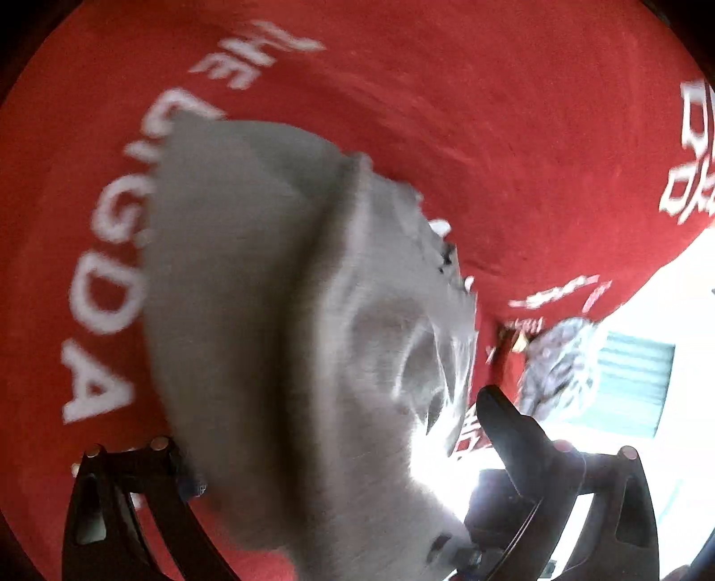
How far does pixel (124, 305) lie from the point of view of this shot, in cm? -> Its depth is about 7.2 centimeters.
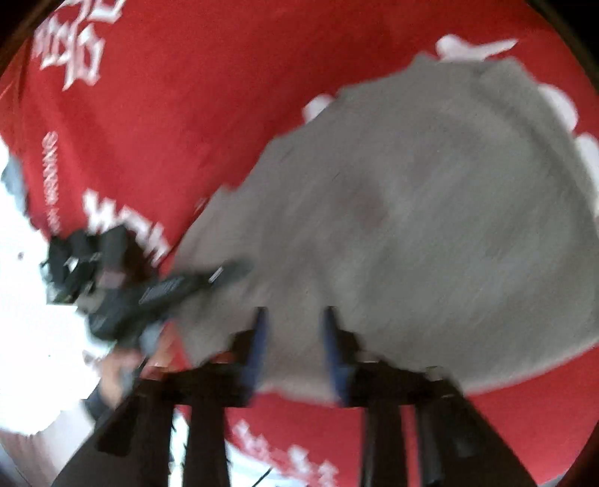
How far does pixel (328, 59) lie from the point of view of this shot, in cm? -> Its depth is about 16.9 centimeters.
